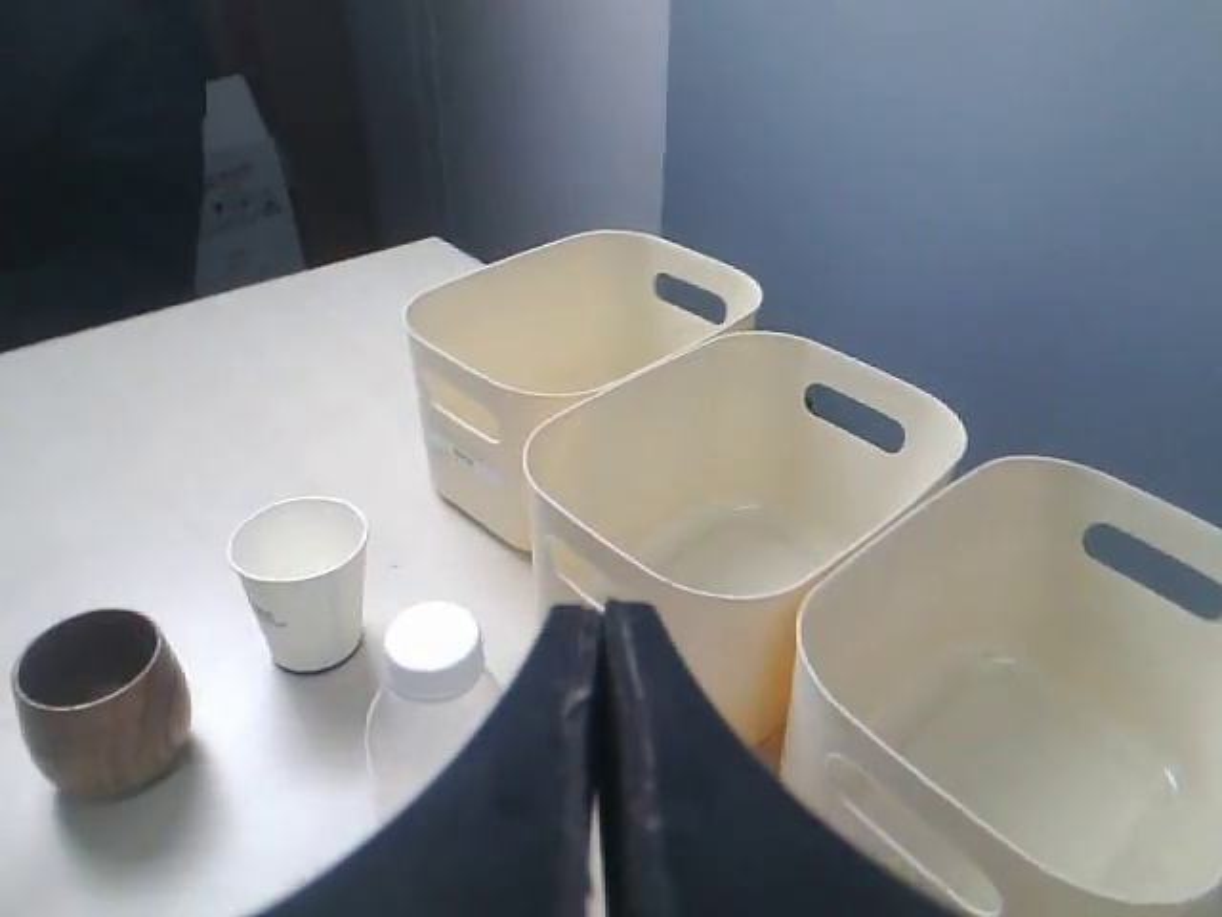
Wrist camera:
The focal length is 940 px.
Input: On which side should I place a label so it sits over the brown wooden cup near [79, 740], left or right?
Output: Left
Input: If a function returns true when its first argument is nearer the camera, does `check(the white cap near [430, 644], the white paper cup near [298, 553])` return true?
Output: Yes
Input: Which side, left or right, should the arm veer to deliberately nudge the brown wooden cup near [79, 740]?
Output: Left
